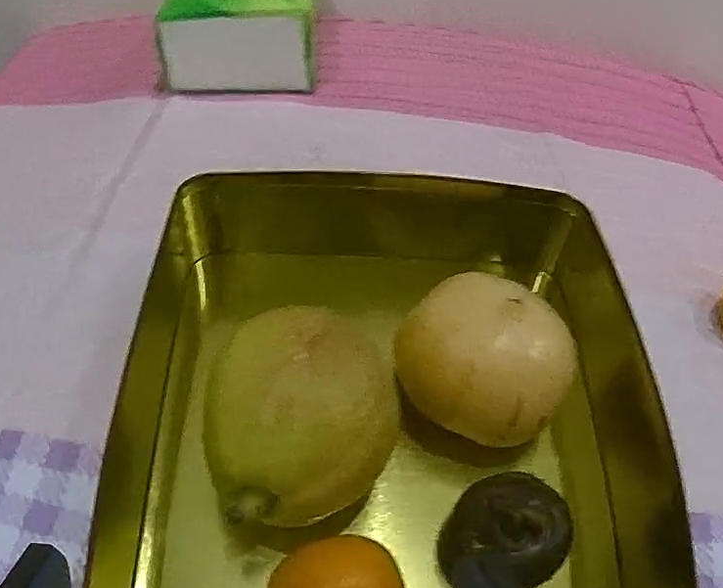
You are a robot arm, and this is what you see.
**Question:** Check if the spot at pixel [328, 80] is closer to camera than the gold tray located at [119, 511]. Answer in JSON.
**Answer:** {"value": false}

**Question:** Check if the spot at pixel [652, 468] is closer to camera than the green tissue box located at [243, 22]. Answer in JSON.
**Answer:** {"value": true}

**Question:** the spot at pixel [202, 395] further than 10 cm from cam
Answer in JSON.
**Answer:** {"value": true}

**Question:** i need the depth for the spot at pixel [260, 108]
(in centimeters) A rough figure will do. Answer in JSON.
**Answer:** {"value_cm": 36}

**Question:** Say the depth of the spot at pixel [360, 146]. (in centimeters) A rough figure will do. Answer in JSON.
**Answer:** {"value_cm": 34}

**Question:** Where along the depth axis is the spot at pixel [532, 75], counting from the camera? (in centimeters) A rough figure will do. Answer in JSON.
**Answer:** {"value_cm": 42}

